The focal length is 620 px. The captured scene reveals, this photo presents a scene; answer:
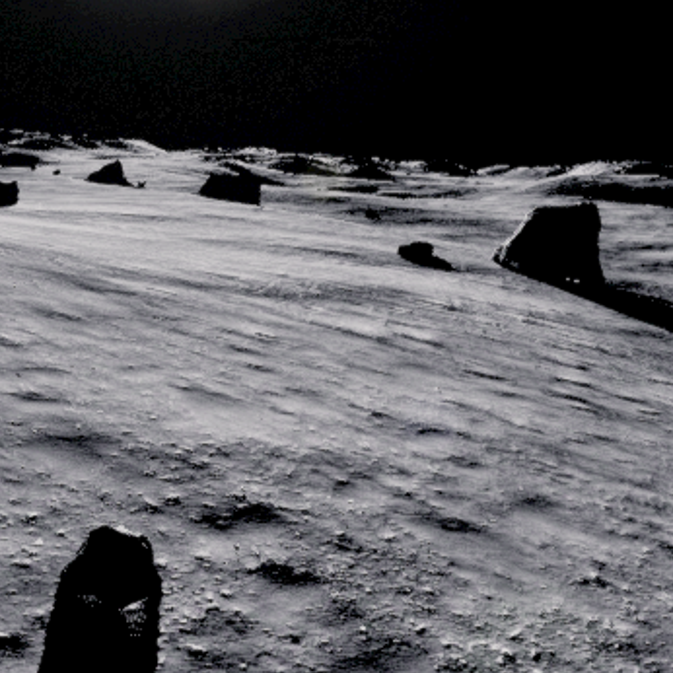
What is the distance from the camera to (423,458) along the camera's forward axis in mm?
9192

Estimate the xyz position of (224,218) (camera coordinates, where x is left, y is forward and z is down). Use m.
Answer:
(10.35, 58.19, -11.18)

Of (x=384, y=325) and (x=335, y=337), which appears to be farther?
(x=384, y=325)

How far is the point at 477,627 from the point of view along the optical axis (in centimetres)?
592

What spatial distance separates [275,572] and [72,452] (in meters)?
2.74

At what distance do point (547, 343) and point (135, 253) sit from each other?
15.3 meters

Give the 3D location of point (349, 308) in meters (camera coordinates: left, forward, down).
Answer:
(-0.44, 19.69, -0.95)

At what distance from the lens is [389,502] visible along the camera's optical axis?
7.74m

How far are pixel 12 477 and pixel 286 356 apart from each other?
21.8 feet

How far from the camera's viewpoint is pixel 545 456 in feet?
34.1

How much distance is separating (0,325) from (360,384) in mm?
6174

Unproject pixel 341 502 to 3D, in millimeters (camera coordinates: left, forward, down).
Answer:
(-78, 7483, 1916)

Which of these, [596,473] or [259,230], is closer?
[596,473]

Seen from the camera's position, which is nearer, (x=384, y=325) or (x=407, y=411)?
(x=407, y=411)

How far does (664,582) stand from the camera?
291 inches

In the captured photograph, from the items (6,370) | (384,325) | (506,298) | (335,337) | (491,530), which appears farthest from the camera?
(506,298)

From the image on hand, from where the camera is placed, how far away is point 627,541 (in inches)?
321

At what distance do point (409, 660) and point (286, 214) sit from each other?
2904 inches

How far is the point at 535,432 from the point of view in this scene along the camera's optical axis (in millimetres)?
11470

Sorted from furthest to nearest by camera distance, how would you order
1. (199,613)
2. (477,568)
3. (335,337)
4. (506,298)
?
1. (506,298)
2. (335,337)
3. (477,568)
4. (199,613)

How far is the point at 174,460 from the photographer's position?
750cm

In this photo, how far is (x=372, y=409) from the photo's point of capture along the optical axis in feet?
35.2

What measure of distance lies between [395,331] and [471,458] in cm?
795
